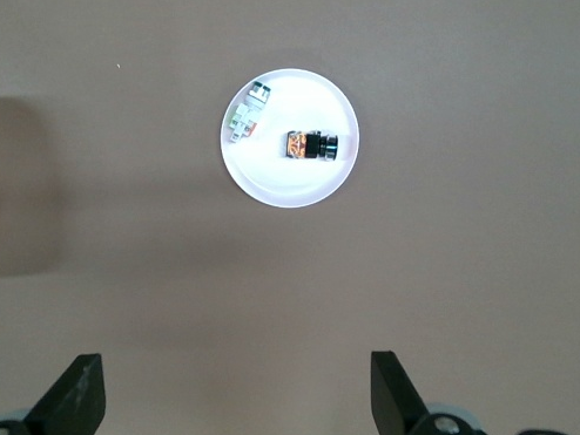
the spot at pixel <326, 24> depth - 58.8 cm
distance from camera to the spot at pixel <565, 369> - 69.7 cm
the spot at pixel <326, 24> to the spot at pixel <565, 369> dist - 60.8 cm
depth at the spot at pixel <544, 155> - 63.0 cm
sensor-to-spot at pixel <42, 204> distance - 63.2 cm
